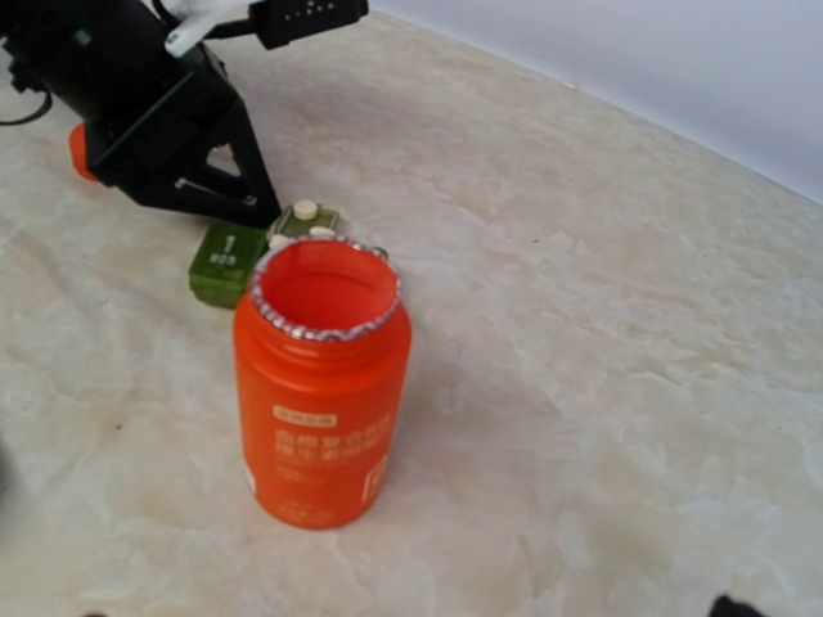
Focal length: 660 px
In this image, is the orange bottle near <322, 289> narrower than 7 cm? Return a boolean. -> true
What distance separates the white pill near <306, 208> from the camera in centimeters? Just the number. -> 34.1
